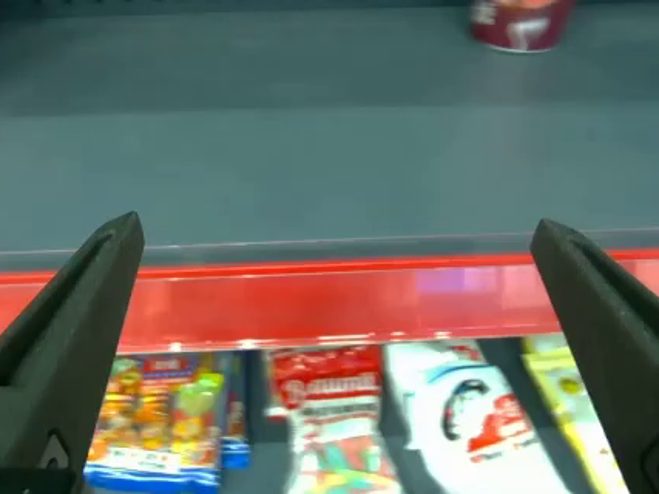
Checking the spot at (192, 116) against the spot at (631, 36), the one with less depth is the spot at (192, 116).
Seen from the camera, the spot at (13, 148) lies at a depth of 10.7 inches.
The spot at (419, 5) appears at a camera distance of 17.2 inches.
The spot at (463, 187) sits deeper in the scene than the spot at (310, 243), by 1.5 inches.
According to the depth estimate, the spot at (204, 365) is 23.0 inches from the camera.
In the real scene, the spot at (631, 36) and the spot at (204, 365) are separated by 20.4 inches, point to point.
